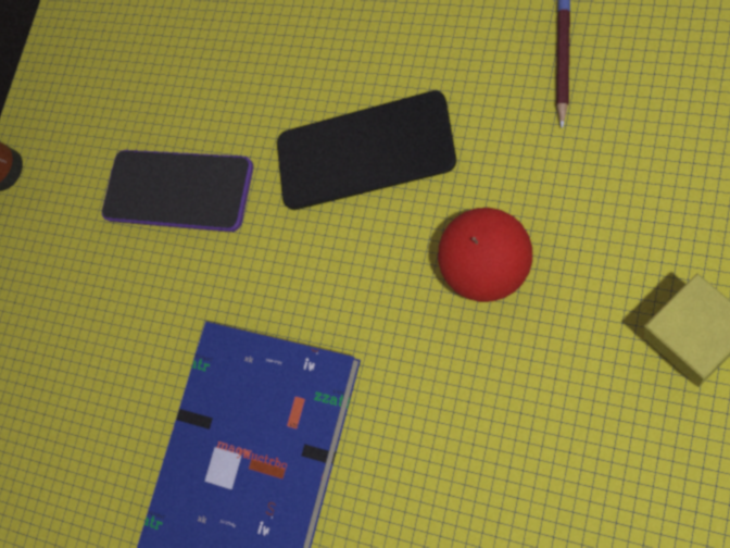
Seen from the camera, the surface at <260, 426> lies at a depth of 26.4 in.
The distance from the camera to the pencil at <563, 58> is 26.5 in.
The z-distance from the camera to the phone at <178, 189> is 30.1 in.
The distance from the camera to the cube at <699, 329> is 21.5 in.
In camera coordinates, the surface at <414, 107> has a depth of 27.9 in.
